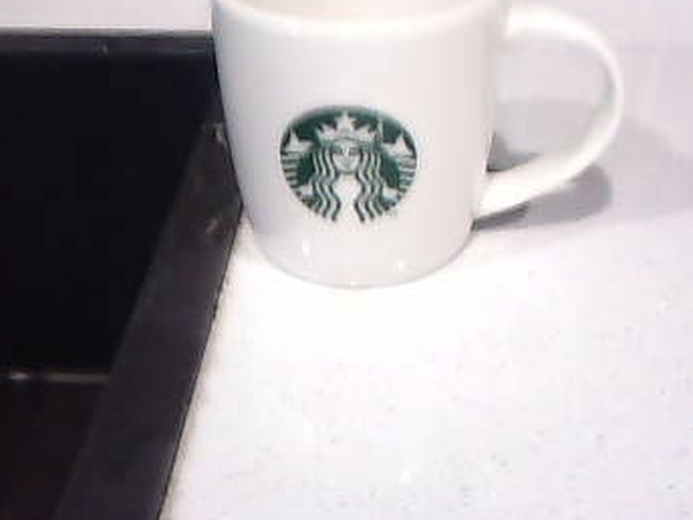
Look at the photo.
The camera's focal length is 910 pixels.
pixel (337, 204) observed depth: 266 mm
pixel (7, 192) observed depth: 461 mm
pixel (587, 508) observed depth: 222 mm
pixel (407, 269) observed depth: 286 mm
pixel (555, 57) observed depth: 418 mm
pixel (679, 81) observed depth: 395 mm
